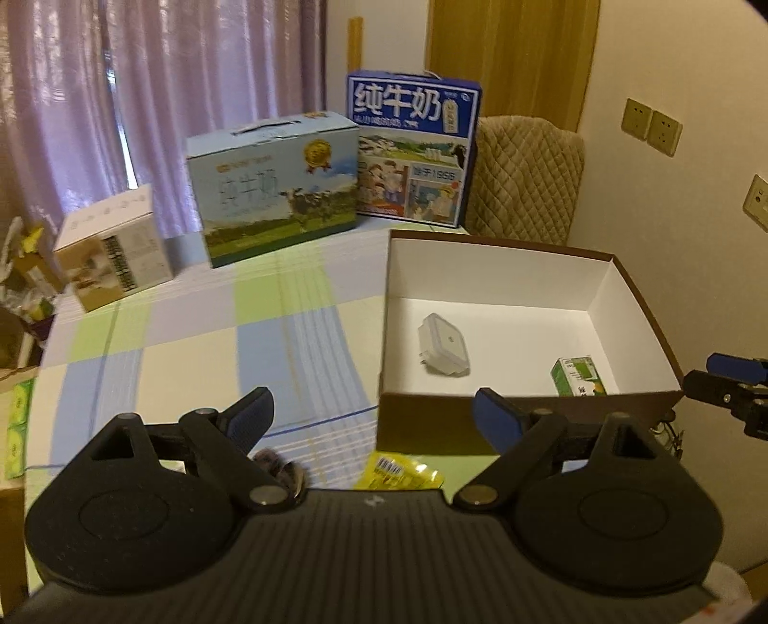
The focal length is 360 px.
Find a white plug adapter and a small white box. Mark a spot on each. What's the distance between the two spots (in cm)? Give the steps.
White plug adapter: pixel (443, 344), depth ≈ 40.2 cm
Small white box: pixel (112, 252), depth ≈ 44.1 cm
Difference in the image plane ≈ 50.0 cm
Depth difference = 44.1 - 40.2 = 3.9 cm
Total distance = √(difference in the image plane² + depth difference²) = √(50.0² + 3.9²) = 50.2 cm
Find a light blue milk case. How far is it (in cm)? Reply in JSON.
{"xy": [275, 187], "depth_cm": 52.6}
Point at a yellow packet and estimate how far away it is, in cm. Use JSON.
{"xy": [398, 473], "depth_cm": 33.9}
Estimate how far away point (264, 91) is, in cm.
117.5
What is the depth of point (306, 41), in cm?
106.4
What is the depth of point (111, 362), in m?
0.408
